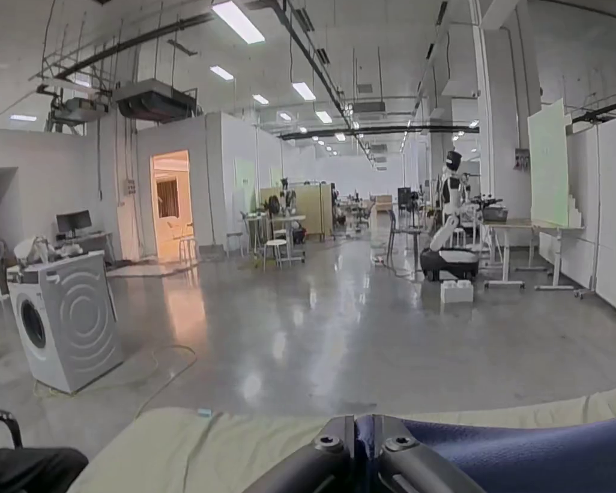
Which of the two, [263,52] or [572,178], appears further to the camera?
[263,52]

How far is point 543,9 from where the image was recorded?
465.0cm

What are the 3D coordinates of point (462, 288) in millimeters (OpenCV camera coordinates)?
(1481, 399, 3053)

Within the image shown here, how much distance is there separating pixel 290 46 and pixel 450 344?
20.799 feet

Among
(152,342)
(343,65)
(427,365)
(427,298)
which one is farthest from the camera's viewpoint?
(343,65)

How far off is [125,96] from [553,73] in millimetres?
8806

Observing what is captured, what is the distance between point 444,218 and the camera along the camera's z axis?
12.669ft

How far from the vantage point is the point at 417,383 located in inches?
71.04

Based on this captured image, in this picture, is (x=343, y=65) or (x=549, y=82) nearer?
(x=549, y=82)

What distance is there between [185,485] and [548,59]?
8591 millimetres

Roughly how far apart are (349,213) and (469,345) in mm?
5235

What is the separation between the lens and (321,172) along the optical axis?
24.638 ft

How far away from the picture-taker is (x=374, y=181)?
7.231m

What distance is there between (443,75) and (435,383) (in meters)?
6.808

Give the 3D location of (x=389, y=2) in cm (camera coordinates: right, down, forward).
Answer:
(135.0, -472.9, 538.6)

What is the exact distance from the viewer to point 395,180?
714.3 centimetres

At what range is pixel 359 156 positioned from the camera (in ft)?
24.087

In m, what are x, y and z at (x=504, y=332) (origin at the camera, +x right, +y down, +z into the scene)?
(1.504, 0.661, 2.276)

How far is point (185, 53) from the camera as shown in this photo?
21.233ft

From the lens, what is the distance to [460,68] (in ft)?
18.835

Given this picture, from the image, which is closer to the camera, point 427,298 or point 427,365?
point 427,365

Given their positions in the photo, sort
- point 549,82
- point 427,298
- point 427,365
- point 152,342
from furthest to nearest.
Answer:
1. point 549,82
2. point 427,298
3. point 152,342
4. point 427,365

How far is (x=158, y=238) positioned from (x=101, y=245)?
1.300 metres
